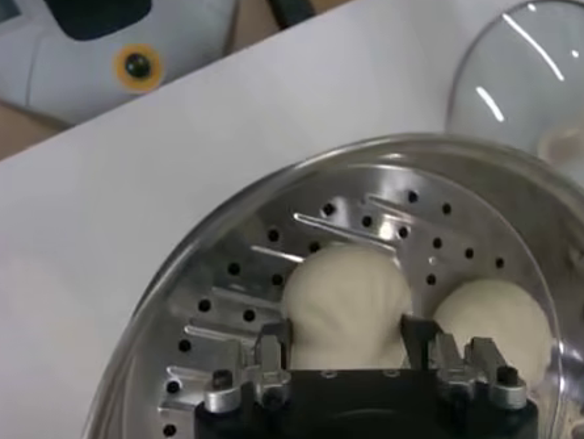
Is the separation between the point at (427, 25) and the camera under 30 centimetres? no
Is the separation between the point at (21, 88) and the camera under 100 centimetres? yes
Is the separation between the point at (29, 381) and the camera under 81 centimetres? yes
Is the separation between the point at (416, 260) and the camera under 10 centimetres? no
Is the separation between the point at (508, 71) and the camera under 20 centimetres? no
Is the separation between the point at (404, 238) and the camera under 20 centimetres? no
